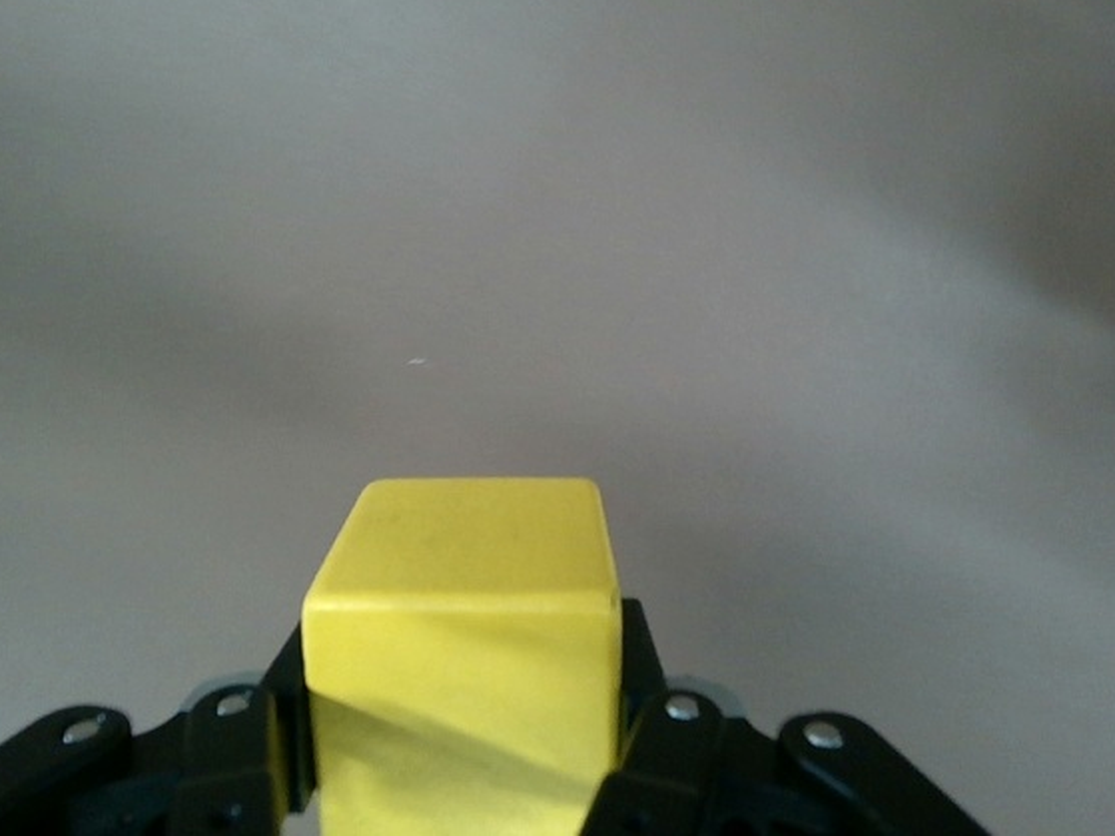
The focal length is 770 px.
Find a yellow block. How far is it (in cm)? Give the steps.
Location: (463, 601)
Edges: (304, 657), (619, 657)
Apparent span = 619 - 304 = 315 px
Actual span ≈ 5.1 cm
Depth = focal length · actual span / apparent span = 770 · 5.1 / 315 = 12.5 cm
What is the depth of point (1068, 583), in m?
0.349
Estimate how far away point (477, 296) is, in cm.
33.5
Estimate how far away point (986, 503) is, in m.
0.344
